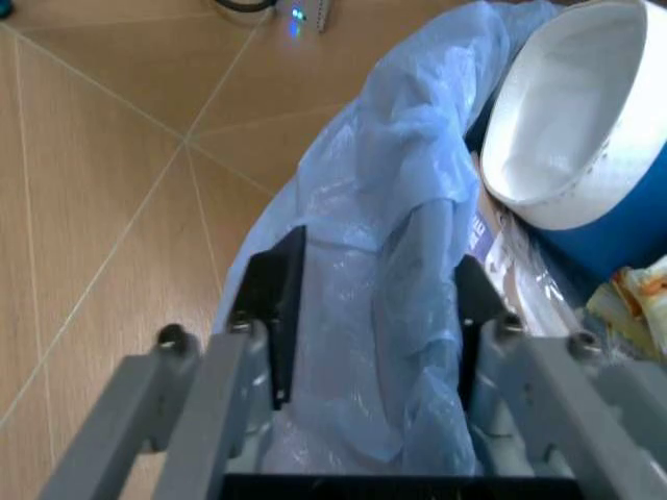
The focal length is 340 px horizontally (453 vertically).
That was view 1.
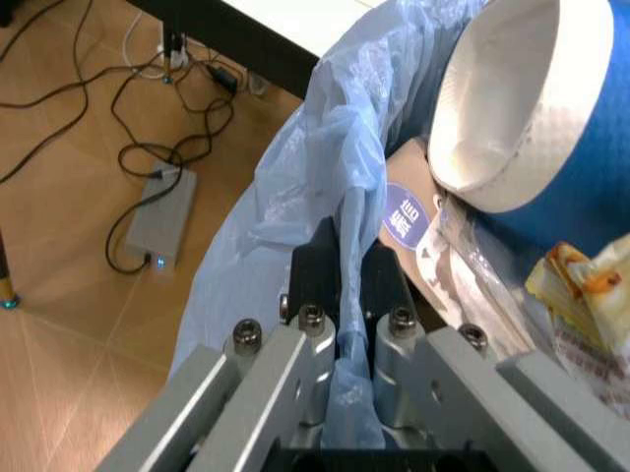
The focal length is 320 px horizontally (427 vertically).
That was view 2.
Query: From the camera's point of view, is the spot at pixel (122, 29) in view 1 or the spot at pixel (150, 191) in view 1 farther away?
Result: The spot at pixel (122, 29) in view 1
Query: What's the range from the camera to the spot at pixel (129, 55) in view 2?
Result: 121.1 cm
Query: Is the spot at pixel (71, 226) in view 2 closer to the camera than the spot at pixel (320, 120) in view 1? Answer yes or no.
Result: No
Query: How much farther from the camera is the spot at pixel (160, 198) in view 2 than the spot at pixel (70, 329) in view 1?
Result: 68.3 cm
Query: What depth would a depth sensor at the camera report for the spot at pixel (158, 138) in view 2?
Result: 110.1 cm
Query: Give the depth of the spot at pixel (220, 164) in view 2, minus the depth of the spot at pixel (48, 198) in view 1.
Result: 83.2 cm
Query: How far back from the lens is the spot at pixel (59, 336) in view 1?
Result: 27.9 cm
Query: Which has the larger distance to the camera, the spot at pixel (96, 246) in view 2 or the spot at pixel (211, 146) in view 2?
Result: The spot at pixel (211, 146) in view 2
